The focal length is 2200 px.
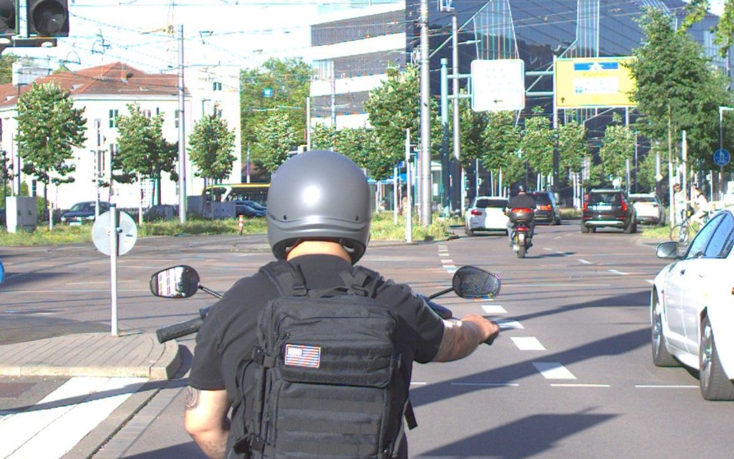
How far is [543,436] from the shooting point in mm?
13649

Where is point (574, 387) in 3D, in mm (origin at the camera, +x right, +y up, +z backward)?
(1600, -1214, -17003)

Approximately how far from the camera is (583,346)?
21.1 metres

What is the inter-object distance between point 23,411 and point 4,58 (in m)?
2.44

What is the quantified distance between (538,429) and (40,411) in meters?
3.32

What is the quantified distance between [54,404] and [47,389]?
3.32ft

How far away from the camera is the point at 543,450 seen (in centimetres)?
1287

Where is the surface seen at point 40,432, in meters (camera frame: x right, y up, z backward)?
(-1.98, -1.22, -13.43)

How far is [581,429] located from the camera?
1403 centimetres

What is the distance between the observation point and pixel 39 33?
1381 cm

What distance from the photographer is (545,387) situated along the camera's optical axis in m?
16.9

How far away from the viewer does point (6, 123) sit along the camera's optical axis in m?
14.1

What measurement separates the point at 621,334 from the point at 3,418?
9743mm

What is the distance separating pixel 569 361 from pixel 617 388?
2.37 m

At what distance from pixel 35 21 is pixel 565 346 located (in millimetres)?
8598

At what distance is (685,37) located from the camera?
74764mm

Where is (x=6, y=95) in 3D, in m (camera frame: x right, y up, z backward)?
(-2.31, 0.85, -14.14)

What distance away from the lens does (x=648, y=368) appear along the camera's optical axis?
61.7 feet
